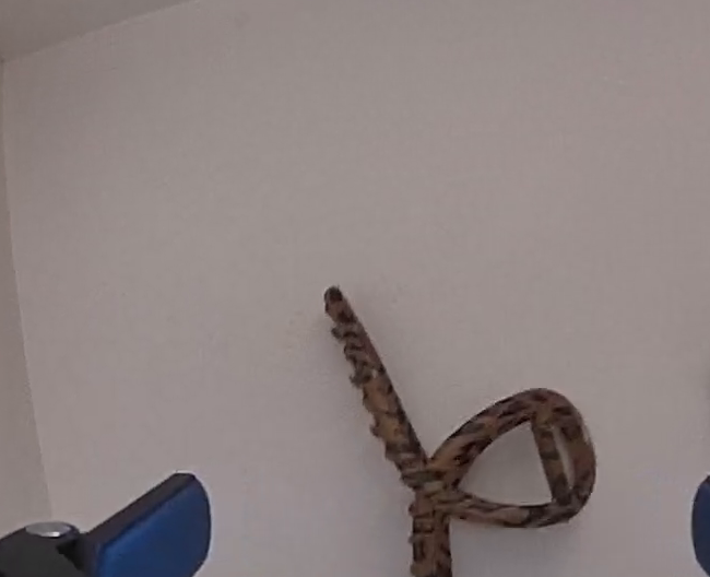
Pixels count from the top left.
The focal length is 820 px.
- How far off is the leopard-print hair clip located at <457, 455> from whoever took this picture?
- 18.9 centimetres
- How far off is the spot at pixel <588, 32> from whoever took this picture?
- 24.2 centimetres
- How far off is the spot at pixel <593, 435> from whoever took this picture?
- 20.5 centimetres
- How far off is the spot at pixel <563, 412> from whoever took this picture?
- 18.7 centimetres
- How far off is the spot at pixel <351, 525> from whoever took this picture?
- 20.3 centimetres
- How far off is the spot at pixel <201, 160> from whoever took this picture?
- 23.7 centimetres
